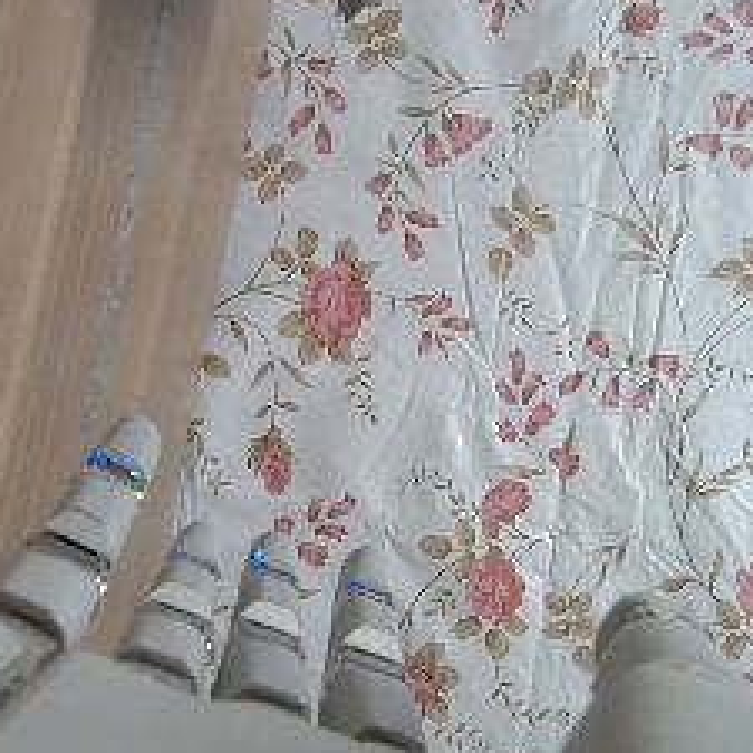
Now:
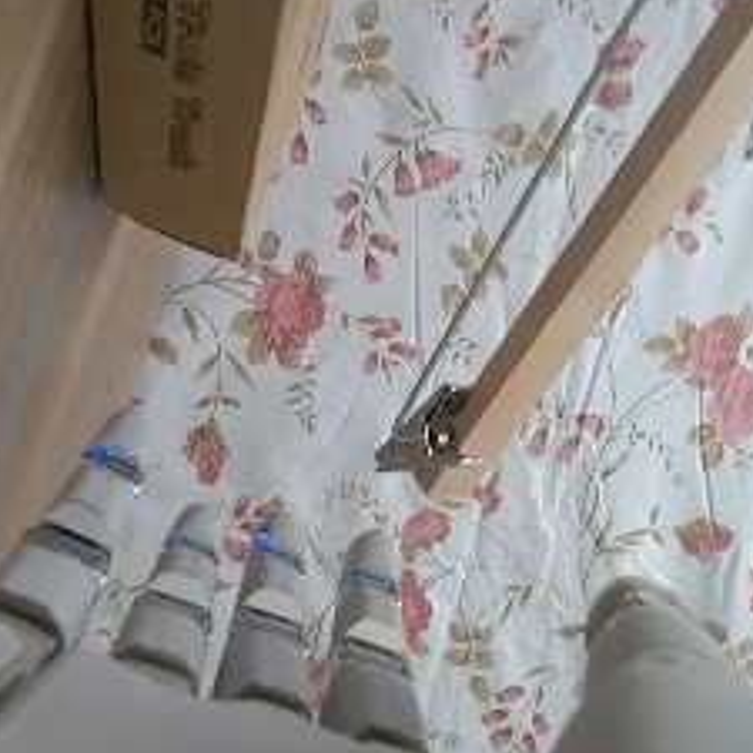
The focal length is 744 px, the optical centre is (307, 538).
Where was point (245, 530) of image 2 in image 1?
[322, 533]
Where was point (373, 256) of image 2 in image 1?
[413, 233]
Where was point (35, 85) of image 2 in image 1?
[80, 95]
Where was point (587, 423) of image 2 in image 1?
[660, 364]
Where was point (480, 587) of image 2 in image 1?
[570, 553]
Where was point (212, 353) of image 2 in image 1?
[264, 360]
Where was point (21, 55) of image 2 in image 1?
[65, 63]
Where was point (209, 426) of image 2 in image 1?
[271, 434]
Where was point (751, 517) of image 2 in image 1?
out of view
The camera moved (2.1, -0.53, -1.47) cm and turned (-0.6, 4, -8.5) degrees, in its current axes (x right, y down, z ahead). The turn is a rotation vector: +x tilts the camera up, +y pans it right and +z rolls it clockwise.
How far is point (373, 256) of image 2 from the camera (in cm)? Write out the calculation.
Same point in image 1: (413, 233)
Lens distortion: small, but non-square pixels can throw off triangulation
Depth ~ 60.5 cm
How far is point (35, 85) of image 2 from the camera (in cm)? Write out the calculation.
Same point in image 1: (80, 95)
Lens distortion: small, but non-square pixels can throw off triangulation
Depth ~ 24.2 cm
